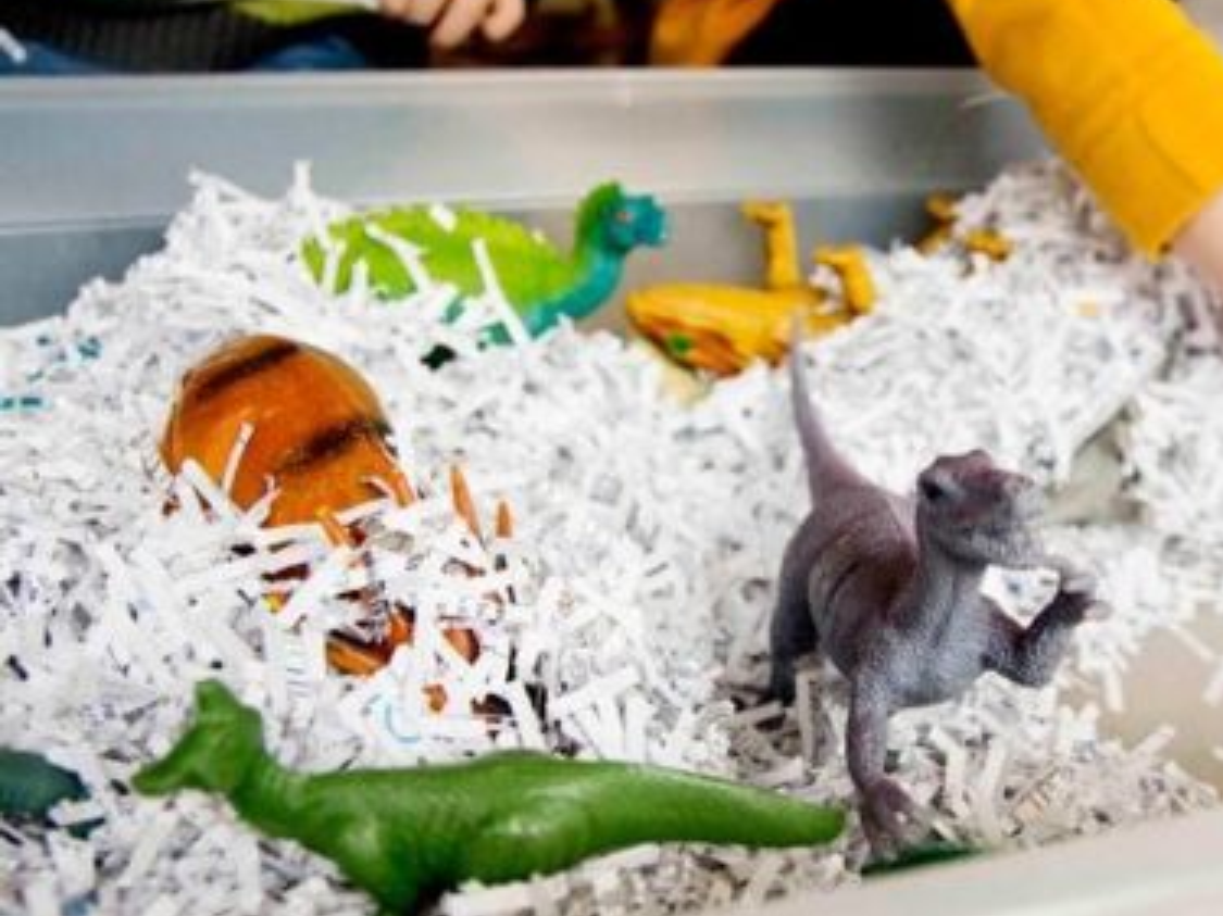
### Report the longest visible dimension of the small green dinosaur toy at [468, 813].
Somewhere around 145 mm.

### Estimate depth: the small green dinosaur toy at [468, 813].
Roughly 488 mm from the viewpoint.

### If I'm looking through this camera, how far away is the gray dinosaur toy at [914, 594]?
541 mm.

